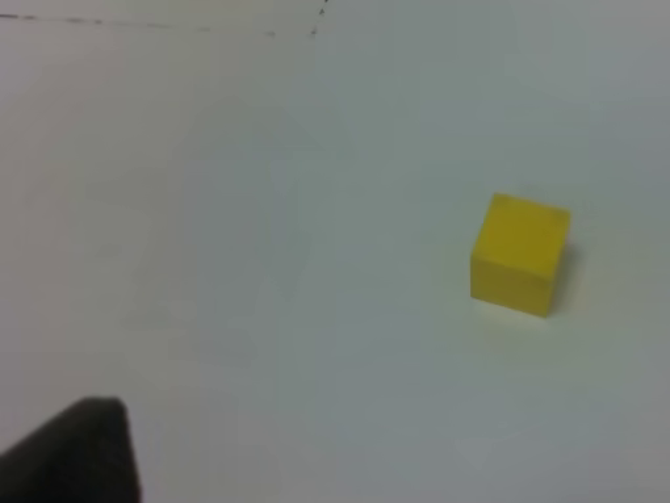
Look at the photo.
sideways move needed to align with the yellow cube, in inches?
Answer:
Right: 2.0 inches
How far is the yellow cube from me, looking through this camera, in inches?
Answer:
Roughly 14.7 inches
